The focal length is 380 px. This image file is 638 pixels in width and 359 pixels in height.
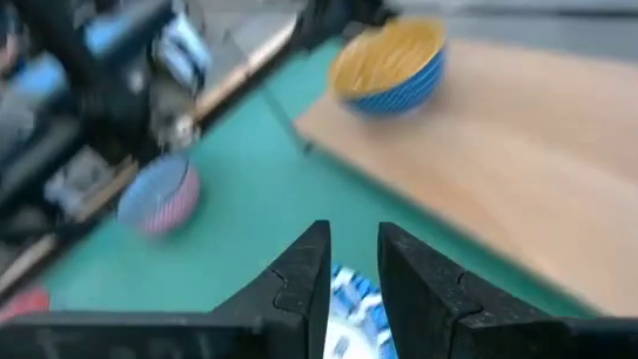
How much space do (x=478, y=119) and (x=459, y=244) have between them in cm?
11.7

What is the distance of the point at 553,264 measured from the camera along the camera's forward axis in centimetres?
23.9

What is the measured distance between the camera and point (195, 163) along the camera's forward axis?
62.8 centimetres

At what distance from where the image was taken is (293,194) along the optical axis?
0.470m

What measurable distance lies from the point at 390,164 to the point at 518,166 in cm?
11.2

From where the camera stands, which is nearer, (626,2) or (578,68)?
(578,68)

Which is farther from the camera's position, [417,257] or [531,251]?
[531,251]

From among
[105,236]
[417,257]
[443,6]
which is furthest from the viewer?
[443,6]

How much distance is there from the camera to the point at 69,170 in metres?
0.884

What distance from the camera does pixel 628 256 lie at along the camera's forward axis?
8.71 inches

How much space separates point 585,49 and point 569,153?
1.539 m

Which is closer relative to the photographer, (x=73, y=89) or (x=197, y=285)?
(x=197, y=285)

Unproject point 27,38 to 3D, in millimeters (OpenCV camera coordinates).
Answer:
(-360, -175, 461)

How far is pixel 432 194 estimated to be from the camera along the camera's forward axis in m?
0.319

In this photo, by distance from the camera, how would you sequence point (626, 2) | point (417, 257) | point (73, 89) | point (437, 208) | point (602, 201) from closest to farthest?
point (417, 257), point (602, 201), point (437, 208), point (73, 89), point (626, 2)

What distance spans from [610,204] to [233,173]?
0.448 m

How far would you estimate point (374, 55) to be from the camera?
40.9cm

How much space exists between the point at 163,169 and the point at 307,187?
0.742 ft

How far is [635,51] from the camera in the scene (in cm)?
134.9

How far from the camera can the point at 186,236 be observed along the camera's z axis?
514mm

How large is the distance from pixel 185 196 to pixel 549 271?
408 millimetres

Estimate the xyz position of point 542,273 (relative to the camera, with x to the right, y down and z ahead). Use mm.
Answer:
(141, 60, 239)

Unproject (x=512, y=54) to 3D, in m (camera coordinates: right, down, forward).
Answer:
(0.199, -0.129, 0.385)
